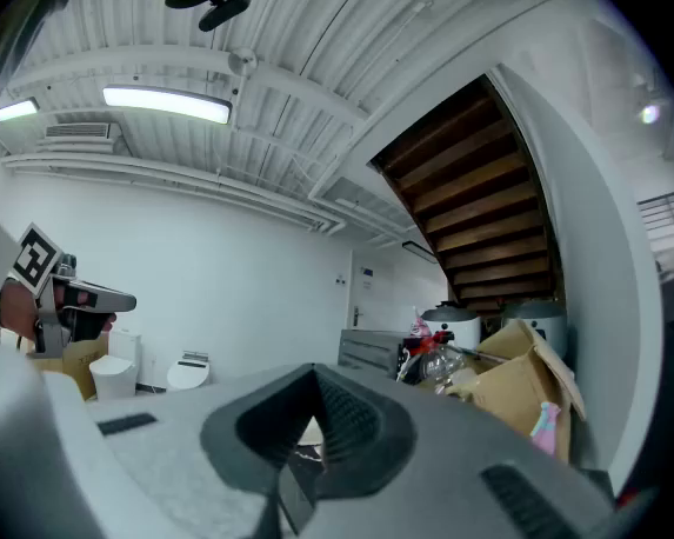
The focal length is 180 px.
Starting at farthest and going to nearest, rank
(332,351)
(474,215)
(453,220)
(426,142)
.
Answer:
(332,351)
(453,220)
(474,215)
(426,142)

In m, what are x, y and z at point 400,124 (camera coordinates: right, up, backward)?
(0.512, 1.118, -1.142)

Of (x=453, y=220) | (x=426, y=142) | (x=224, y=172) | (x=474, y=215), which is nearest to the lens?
(x=426, y=142)

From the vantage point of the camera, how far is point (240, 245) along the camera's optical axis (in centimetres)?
203.2

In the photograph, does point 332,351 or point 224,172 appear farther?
point 332,351

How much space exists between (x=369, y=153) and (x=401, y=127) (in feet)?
1.20

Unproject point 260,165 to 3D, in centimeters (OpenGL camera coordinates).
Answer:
(-88.1, 125.8, -183.5)

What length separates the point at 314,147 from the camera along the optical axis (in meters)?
1.65

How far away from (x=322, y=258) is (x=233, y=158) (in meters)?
1.80

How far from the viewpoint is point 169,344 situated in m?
1.36

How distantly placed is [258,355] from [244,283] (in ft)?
3.06

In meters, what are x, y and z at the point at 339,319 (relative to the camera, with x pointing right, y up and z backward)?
(0.042, -0.768, -2.662)

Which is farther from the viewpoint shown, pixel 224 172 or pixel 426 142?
pixel 224 172

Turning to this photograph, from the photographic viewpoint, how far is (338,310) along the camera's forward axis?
2.68 metres

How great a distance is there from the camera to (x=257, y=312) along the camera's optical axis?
2.01 meters

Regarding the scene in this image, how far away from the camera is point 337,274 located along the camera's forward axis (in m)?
2.77

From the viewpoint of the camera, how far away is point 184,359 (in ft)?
4.51

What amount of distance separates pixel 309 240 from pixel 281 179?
94.7 centimetres

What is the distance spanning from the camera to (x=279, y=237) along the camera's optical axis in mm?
2344

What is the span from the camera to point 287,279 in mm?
2309

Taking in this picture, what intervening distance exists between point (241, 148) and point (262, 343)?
2299 millimetres

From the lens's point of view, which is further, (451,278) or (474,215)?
(451,278)

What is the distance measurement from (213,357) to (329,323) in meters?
1.63
